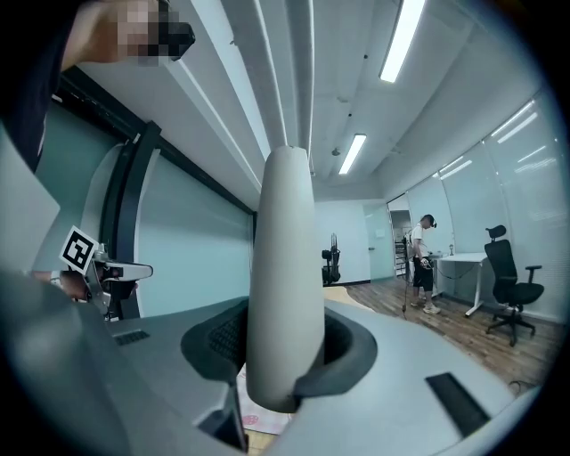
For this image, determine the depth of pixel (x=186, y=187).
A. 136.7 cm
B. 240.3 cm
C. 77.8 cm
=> C
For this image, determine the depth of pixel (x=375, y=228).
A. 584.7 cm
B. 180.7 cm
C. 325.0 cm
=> C
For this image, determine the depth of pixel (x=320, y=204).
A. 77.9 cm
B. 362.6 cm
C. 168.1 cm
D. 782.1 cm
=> B
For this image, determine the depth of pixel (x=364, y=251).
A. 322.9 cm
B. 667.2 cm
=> A
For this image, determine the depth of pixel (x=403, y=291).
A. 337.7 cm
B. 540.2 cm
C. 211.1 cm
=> C
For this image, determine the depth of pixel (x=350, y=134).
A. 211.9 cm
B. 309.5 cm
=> A
